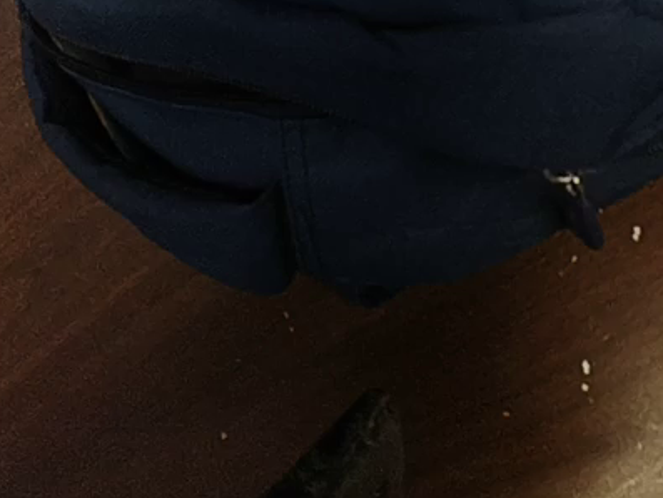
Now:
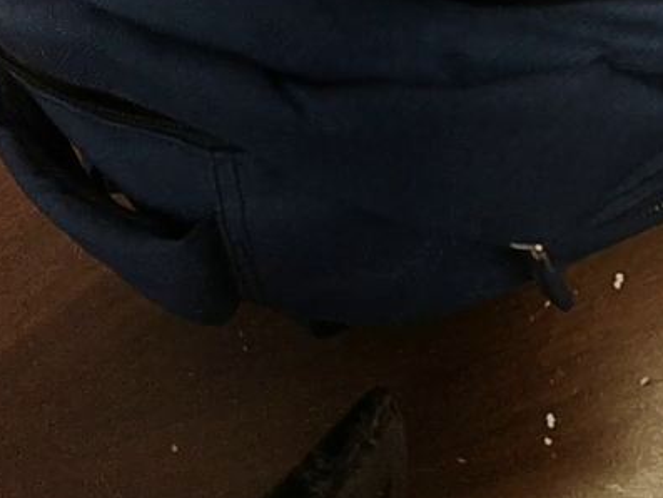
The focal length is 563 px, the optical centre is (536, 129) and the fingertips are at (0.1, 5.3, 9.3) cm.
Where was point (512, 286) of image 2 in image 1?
[546, 235]
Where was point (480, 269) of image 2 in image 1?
[518, 218]
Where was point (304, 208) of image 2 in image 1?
[367, 166]
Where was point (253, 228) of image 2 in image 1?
[314, 193]
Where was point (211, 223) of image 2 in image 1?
[277, 188]
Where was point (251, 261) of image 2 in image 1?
[310, 228]
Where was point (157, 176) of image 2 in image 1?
[221, 151]
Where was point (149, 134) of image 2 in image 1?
[214, 111]
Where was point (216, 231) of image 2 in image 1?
[281, 197]
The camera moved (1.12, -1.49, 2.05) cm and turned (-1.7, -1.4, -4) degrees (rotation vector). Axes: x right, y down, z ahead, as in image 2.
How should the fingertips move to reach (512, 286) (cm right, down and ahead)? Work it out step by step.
Match in image 1: (546, 235)
Lens distortion: small
With the camera's turn undone = (546, 235) rotated by (1.7, 1.4, 4) degrees = (553, 219)
Disparity in y = 219 - 286 = -67 px
Pixels from centre = 219 - 129 = 90 px
Depth = (focal length * move down - pixels from centre * move ahead) / disparity = (563 * (-1.49) - 90 * 2.05) / (-67) = (-838.87 - 184.5) / (-67) = -1023.37 / (-67) = 15.3 cm
Right of the camera: about -0.7 cm
Down from the camera: about 4.4 cm
Offset = (right, down, depth) - fingertips = (-0.7, 4.4, 15.3) - (0.1, 5.3, 9.3) = (-0.8, -0.9, 6.0) cm
Would closing now pinch that exact spot? no
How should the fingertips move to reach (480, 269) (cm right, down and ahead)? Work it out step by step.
Match in image 1: (518, 218)
Lens distortion: small
With the camera's turn undone = (518, 218) rotated by (1.7, 1.4, 4) degrees = (526, 200)
Disparity in y = 200 - 269 = -69 px
Pixels from centre = 200 - 129 = 71 px
Depth = (focal length * move down - pixels from centre * move ahead) / disparity = (563 * (-1.49) - 71 * 2.05) / (-69) = (-838.87 - 145.55) / (-69) = -984.42 / (-69) = 14.3 cm
Right of the camera: about -1.5 cm
Down from the camera: about 3.7 cm
Offset = (right, down, depth) - fingertips = (-1.5, 3.7, 14.3) - (0.1, 5.3, 9.3) = (-1.6, -1.6, 5.0) cm
Would closing now pinch that exact spot? no
